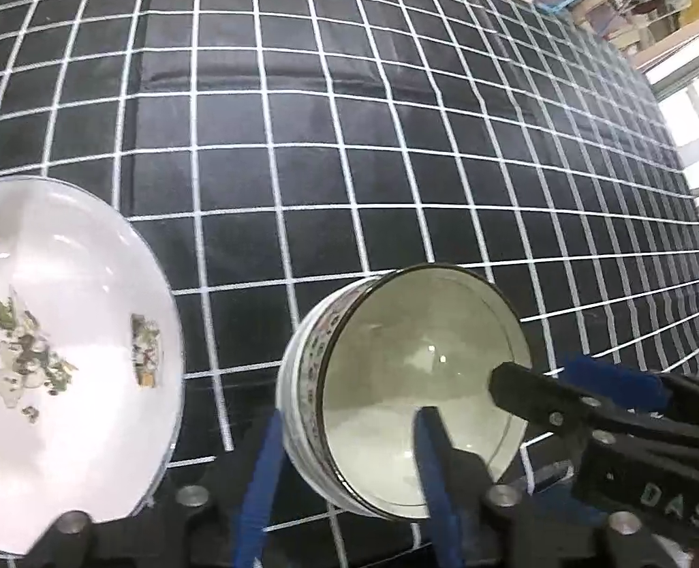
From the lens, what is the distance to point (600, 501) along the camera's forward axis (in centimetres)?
9.8

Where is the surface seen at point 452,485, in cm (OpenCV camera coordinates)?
(2.2, 4.3, 8.0)

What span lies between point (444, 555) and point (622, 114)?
2.186 feet

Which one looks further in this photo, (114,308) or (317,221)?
(317,221)

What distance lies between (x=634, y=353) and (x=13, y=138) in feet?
1.917

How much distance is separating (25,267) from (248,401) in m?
0.148

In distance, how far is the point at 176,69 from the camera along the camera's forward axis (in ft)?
0.843

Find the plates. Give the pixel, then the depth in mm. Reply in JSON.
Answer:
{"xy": [25, 348], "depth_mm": 176}

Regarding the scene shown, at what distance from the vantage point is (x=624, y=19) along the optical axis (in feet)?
4.882

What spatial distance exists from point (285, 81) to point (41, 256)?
8.20 inches

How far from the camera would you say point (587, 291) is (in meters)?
0.355

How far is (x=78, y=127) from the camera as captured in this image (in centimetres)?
22.1

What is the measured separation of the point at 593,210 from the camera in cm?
39.1

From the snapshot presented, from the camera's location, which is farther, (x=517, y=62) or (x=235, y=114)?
(x=517, y=62)

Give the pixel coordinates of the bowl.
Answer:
(411, 392)

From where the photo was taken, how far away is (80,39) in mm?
233

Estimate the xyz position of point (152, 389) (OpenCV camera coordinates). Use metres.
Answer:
(-0.103, 0.054, 0.196)

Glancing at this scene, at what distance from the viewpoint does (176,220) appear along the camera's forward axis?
233 millimetres
